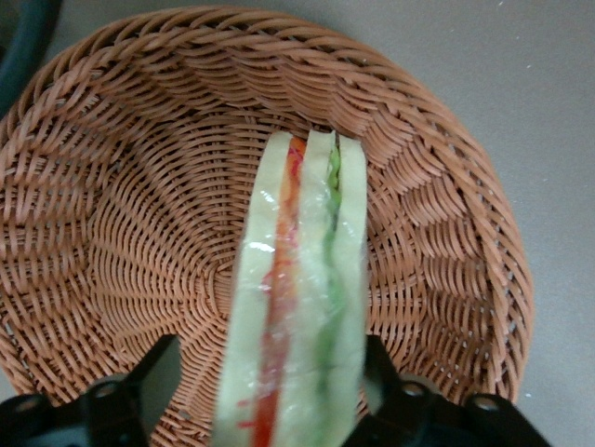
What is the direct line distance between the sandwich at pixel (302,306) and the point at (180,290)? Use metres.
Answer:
approximately 0.128 m
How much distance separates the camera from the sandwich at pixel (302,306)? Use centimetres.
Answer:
approximately 12.7 cm
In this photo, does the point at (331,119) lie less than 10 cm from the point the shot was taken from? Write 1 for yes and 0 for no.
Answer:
0
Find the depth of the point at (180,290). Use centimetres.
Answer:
approximately 22.9 cm
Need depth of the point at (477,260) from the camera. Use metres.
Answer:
approximately 0.161 m
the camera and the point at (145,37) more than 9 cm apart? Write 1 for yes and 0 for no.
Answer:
1
